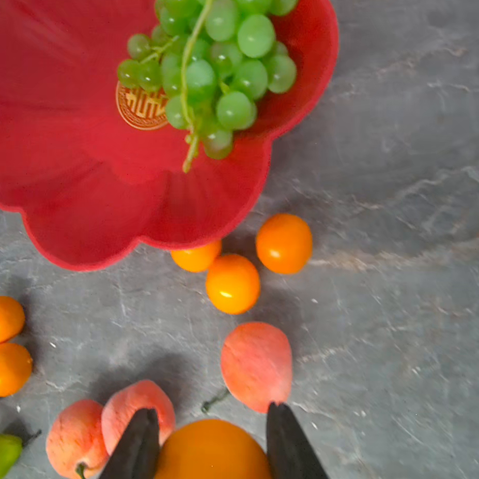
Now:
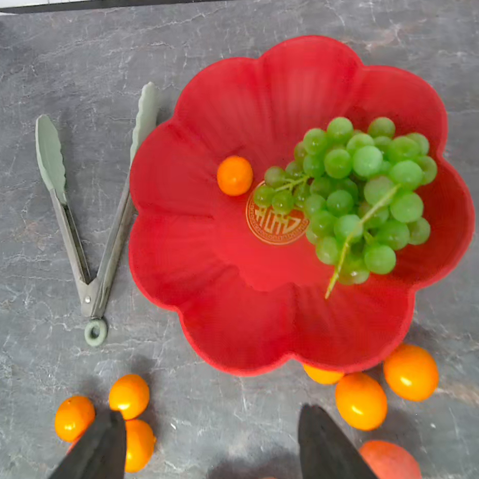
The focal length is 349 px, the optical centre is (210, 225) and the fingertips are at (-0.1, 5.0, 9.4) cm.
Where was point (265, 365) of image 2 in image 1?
[114, 254]
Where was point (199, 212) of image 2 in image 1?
[61, 104]
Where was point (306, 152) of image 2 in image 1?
[158, 1]
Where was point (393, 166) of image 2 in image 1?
out of view
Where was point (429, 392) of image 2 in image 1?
[302, 262]
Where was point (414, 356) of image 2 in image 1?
[284, 224]
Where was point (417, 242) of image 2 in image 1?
[281, 88]
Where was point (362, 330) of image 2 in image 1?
[224, 201]
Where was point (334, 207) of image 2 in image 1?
[188, 61]
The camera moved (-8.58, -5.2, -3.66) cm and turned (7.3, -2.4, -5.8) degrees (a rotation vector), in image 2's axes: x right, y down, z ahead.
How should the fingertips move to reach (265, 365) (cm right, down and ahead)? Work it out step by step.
Same point in image 1: (114, 254)
Lens distortion: small
Without the rotation = (114, 254) rotated by (-7.3, 2.4, 5.8) degrees = (123, 290)
Disparity in x = 123 − 265 = -142 px
Pixels from centre = 123 − 210 = -87 px
Depth = (focal length × move right − pixels from centre × move ahead) ÷ disparity = (349 × (-8.58) − (-87) × (-3.66)) ÷ (-142) = (-2994.42 − 318.42) ÷ (-142) = -3312.84 ÷ (-142) = 23.3 cm
Right of the camera ≈ 3.7 cm
Down from the camera ≈ 8.7 cm
Offset = (right, down, depth) − fingertips = (3.7, 8.7, 23.3) − (-0.1, 5.0, 9.4) = (3.8, 3.7, 13.9) cm
Between the fingers? no
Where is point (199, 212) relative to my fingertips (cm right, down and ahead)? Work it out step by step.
Same point in image 1: (61, 104)
Lens distortion: small
Without the rotation = (61, 104) rotated by (-7.3, 2.4, 5.8) degrees = (93, 141)
Disparity in x = 93 − 199 = -106 px
Pixels from centre = 93 − 210 = -117 px
Depth = (focal length × move right − pixels from centre × move ahead) ÷ disparity = (349 × (-8.58) − (-117) × (-3.66)) ÷ (-106) = (-2994.42 − 428.22) ÷ (-106) = -3422.64 ÷ (-106) = 32.3 cm
Right of the camera = (x − centre x) × depth ÷ focal length = (199 − 210) × 32.3 ÷ 349 = -1.0 cm
Down from the camera = (y − centre y) × depth ÷ focal length = (212 − 225) × 32.3 ÷ 349 = -1.2 cm
Offset = (right, down, depth) − fingertips = (-1.0, -1.2, 32.3) − (-0.1, 5.0, 9.4) = (-0.9, -6.2, 22.9) cm
Between the fingers? no
